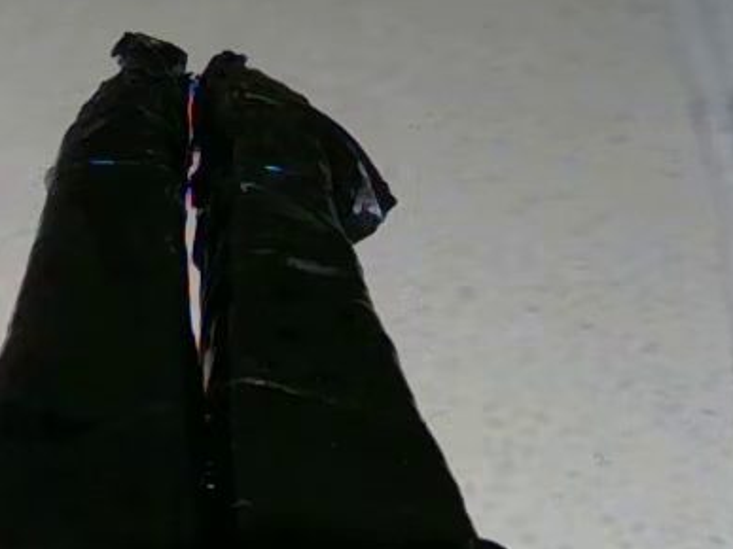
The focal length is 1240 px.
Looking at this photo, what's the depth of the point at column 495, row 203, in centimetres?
45.3 centimetres

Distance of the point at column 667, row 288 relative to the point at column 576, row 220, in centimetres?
3.6 centimetres

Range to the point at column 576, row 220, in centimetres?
45.5 centimetres

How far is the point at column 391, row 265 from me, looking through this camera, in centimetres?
43.0 centimetres

